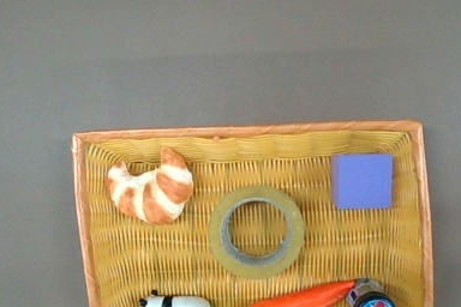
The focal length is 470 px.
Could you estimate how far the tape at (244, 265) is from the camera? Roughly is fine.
55 centimetres.
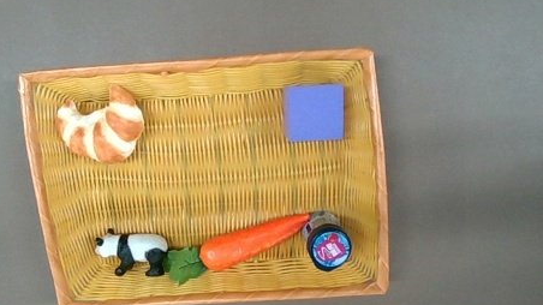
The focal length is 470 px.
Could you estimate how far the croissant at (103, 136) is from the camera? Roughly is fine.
53 centimetres.
